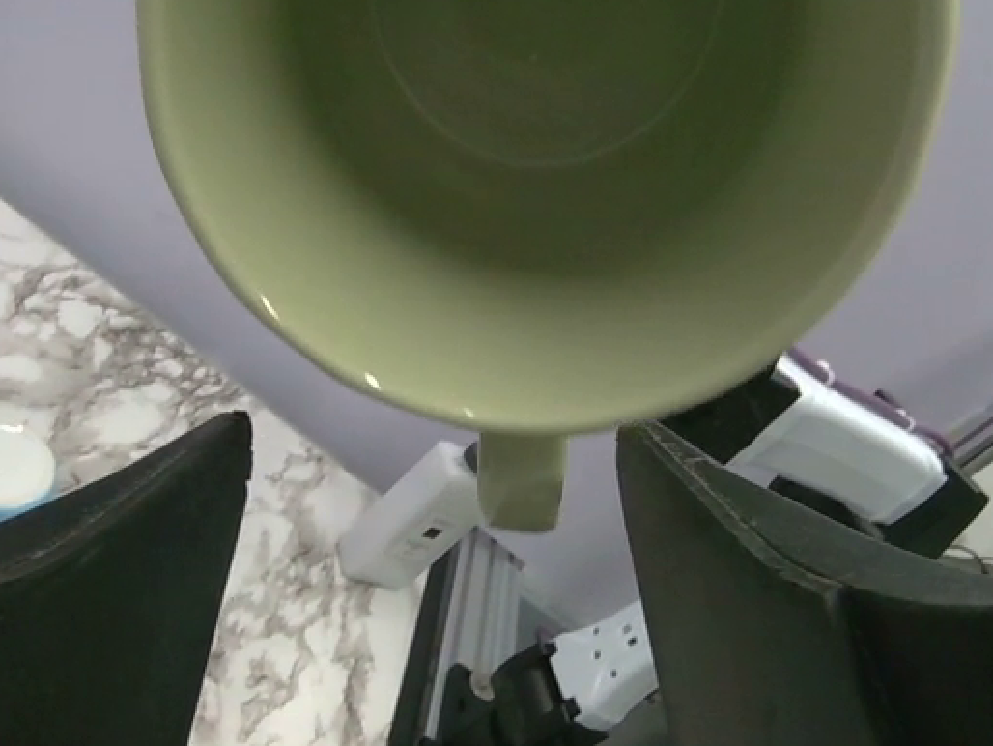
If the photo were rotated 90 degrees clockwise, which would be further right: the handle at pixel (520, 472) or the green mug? The green mug
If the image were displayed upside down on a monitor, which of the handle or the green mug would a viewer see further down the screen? The green mug
